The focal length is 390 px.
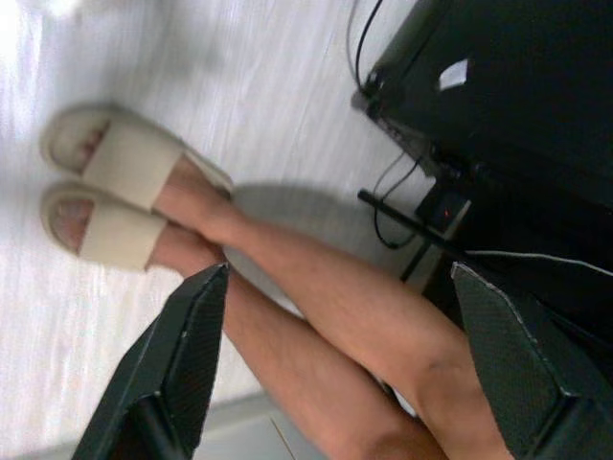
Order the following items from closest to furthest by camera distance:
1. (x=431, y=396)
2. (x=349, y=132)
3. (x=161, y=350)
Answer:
(x=161, y=350), (x=431, y=396), (x=349, y=132)

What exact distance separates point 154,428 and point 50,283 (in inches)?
25.72

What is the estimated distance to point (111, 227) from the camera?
56.8 cm

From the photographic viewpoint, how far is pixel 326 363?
0.459 meters

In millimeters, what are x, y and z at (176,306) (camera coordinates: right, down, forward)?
(-29, 18, 88)

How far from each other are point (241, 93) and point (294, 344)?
1.299ft

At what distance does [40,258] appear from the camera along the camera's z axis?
1.911 ft

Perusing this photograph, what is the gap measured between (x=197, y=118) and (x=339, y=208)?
0.370 m

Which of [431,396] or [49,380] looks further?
[49,380]

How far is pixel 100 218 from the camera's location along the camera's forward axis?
0.564 m

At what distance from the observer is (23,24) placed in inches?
17.55

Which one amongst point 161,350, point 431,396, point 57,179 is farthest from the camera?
point 57,179

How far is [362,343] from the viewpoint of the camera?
0.436 metres

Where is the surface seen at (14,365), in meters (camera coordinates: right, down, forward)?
(-0.464, 0.225, 0.625)

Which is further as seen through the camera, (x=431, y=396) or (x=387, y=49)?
(x=387, y=49)

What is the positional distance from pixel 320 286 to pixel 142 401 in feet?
1.357

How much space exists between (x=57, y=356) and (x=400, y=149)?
76.8cm

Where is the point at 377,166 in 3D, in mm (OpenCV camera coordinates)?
(162, -130, 865)

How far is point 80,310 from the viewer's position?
64.7cm

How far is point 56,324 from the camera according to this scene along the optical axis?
2.080 feet

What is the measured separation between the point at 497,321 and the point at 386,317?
0.347m

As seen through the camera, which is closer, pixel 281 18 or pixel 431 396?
pixel 431 396

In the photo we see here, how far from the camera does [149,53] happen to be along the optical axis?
0.528 m
